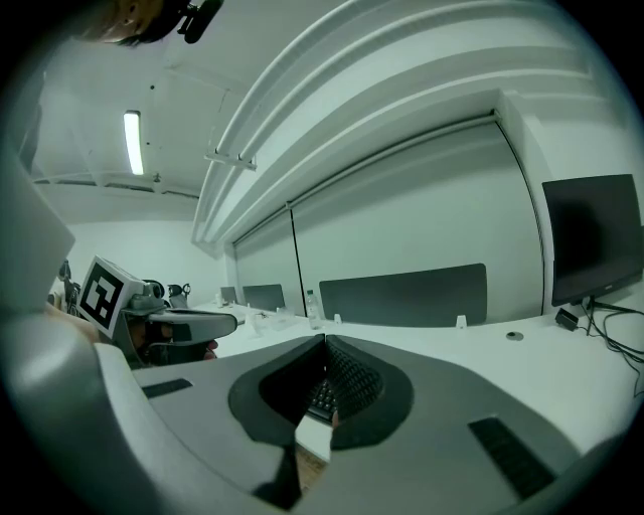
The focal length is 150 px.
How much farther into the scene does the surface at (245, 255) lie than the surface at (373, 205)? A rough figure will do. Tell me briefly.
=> 64 in more distance.
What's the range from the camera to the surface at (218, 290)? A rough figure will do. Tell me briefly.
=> Depth: 123 in.
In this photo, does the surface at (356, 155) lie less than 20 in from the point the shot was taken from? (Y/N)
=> N
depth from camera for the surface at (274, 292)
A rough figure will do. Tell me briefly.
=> Approximately 51 in.
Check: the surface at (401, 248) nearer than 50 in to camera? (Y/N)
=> Y
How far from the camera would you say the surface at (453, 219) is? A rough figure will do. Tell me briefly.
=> Around 27 in.
